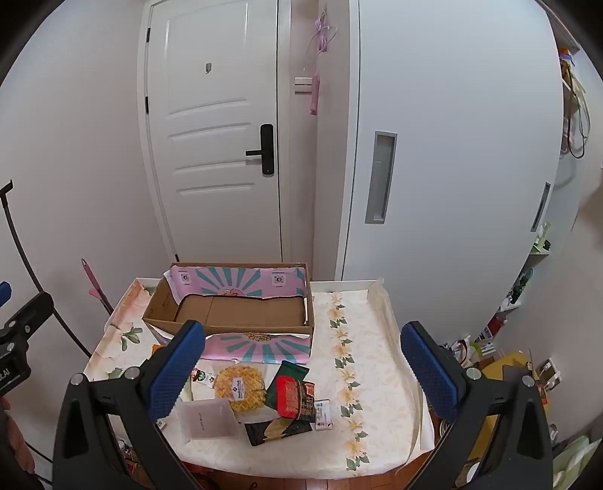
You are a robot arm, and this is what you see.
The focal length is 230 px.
nearer item, the spot at (336, 392) vs the spot at (200, 282) - the spot at (336, 392)
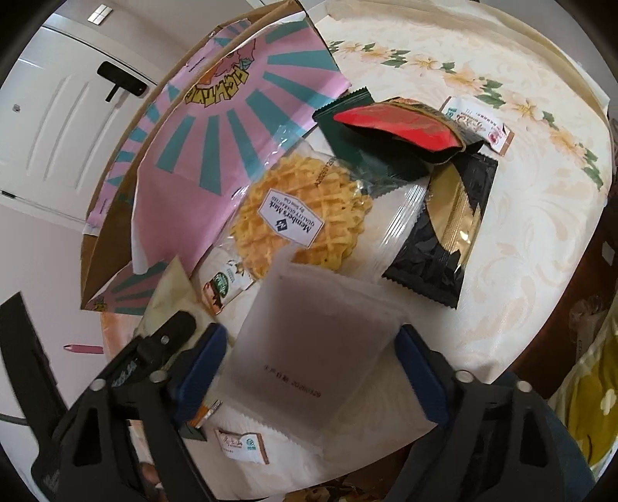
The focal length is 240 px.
nearer item, the spot at (389, 414) vs the spot at (418, 389) - the spot at (418, 389)
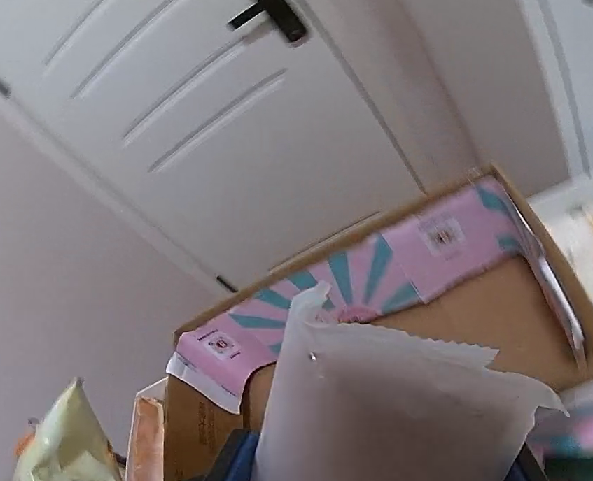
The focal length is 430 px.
nearer item, the spot at (445, 94) vs the spot at (584, 412) - the spot at (584, 412)
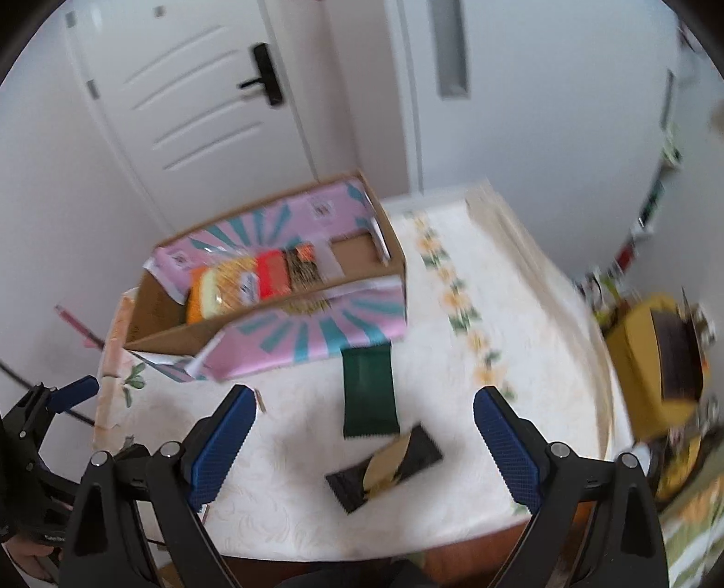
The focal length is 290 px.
nearer item, the spot at (565, 426) vs the spot at (456, 186) - the spot at (565, 426)
